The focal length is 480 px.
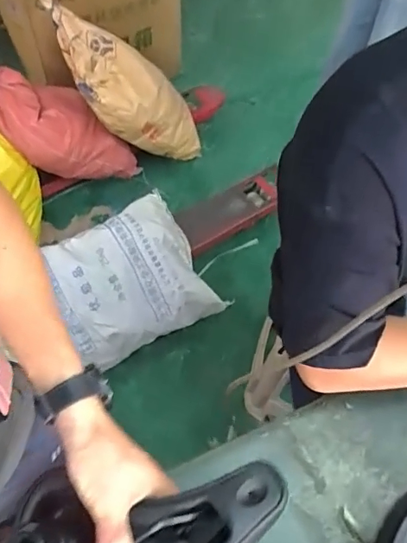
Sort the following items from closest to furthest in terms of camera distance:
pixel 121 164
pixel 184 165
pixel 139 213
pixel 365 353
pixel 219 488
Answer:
pixel 219 488 < pixel 365 353 < pixel 139 213 < pixel 121 164 < pixel 184 165

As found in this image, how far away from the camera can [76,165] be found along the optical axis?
1.525 metres

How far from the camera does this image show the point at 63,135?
1.426 metres

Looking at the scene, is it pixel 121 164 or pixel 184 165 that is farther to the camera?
pixel 184 165

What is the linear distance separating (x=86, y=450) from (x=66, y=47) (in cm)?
137.5

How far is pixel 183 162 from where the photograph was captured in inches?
73.69

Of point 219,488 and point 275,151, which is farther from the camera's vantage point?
point 275,151

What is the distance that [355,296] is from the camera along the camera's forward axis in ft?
1.970

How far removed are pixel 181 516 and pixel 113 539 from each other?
0.061m

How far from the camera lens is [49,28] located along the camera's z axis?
1541 millimetres

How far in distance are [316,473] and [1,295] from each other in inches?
19.60

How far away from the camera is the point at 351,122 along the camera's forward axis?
543 millimetres

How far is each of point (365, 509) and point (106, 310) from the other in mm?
906

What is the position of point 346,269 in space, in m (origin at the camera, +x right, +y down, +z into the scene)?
(0.176, -0.003, 0.603)

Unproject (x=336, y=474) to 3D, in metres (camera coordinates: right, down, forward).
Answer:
(0.185, 0.283, 0.681)

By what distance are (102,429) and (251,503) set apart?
0.451ft

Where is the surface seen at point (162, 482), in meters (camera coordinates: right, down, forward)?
(-0.035, 0.182, 0.415)

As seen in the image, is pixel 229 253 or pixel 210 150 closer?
pixel 229 253

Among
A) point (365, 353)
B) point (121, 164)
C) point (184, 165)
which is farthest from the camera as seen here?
point (184, 165)

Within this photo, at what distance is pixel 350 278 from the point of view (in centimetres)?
60.2

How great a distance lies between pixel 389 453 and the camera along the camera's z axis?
70.3 cm

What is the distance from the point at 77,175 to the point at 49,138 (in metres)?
0.192

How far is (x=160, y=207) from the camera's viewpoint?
1.552m
